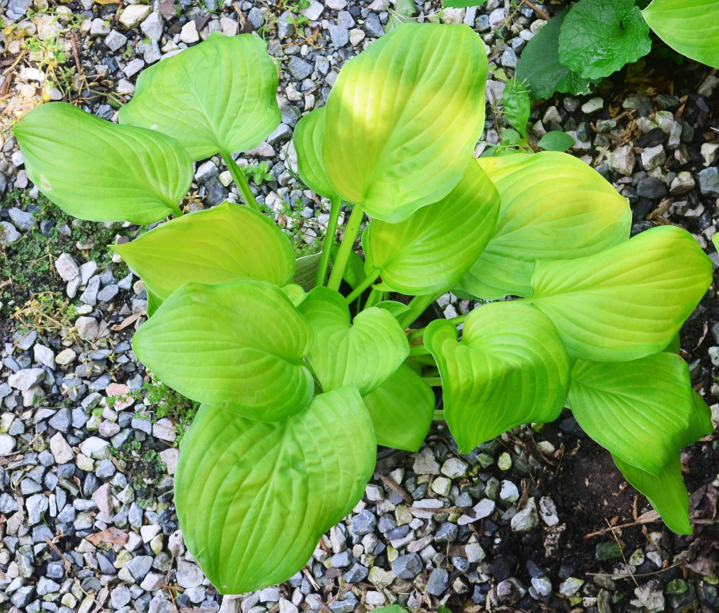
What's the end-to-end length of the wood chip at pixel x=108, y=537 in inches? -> 1.5 inches
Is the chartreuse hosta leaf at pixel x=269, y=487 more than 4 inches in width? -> yes
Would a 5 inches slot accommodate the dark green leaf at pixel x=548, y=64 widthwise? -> yes
